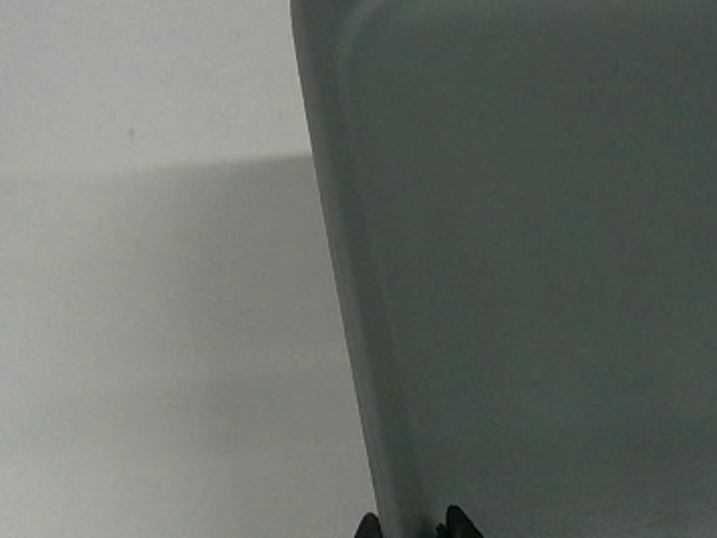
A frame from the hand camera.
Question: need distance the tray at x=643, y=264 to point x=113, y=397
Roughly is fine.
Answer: About 11 cm

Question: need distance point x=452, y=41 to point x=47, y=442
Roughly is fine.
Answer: About 11 cm

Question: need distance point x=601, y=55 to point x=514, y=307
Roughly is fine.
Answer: About 6 cm

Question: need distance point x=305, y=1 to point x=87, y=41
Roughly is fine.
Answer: About 12 cm

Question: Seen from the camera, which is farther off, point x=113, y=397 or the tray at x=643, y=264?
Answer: Point x=113, y=397

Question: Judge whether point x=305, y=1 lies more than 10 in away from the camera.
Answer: No

